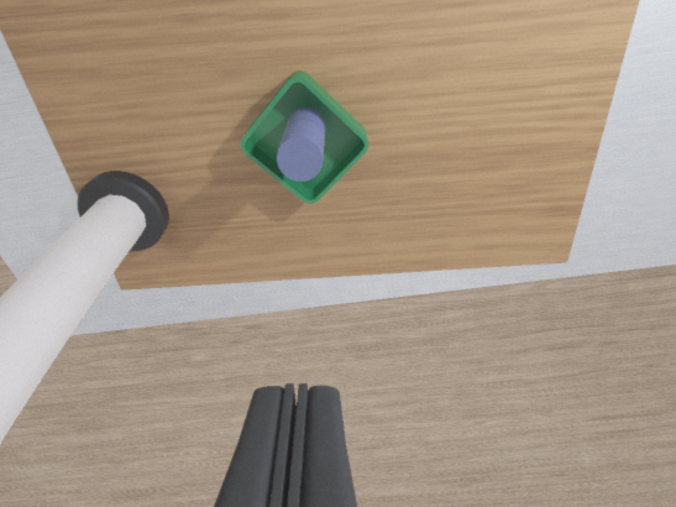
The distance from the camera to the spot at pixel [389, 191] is 46.9 centimeters.
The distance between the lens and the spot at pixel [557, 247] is 50.8 centimeters.
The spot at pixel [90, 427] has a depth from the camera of 185.1 centimeters.
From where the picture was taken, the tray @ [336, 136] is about 43.4 centimeters away.
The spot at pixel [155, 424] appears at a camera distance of 184.1 centimeters.
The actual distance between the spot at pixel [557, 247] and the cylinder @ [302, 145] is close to 34.0 centimeters.
